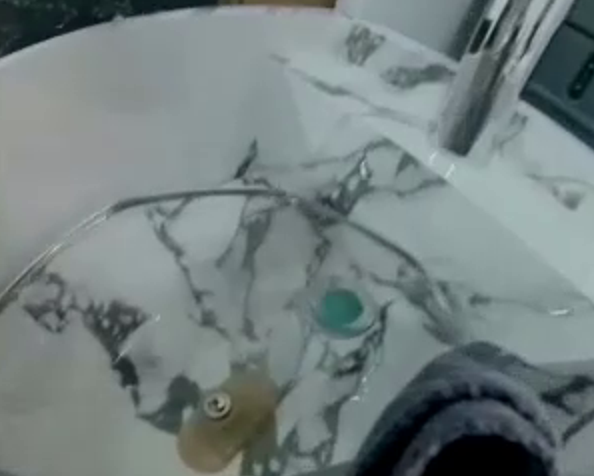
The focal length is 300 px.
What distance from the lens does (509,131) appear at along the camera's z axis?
0.18 m

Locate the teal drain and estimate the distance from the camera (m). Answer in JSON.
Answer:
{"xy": [343, 311], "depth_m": 0.247}

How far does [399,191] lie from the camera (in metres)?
0.20

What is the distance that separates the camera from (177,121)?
0.29m

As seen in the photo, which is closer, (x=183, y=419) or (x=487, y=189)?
(x=487, y=189)

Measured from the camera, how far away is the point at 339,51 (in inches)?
12.16

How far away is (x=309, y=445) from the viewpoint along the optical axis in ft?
0.56

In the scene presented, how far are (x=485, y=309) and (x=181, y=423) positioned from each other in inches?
8.55

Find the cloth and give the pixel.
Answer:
[453,447]

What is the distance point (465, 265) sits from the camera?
17.2cm

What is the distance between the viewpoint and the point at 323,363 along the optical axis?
214 mm

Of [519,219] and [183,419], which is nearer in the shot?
[519,219]

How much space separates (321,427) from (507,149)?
0.24 m

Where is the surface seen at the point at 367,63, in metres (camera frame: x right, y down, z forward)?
(0.055, -0.172, 0.284)

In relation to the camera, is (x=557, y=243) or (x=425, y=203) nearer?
(x=557, y=243)

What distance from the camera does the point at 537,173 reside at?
175 millimetres

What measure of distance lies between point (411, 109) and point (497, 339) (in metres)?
0.19

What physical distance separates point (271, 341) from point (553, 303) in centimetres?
19.7

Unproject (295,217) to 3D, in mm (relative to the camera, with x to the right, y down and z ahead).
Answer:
(-2, -21, 326)
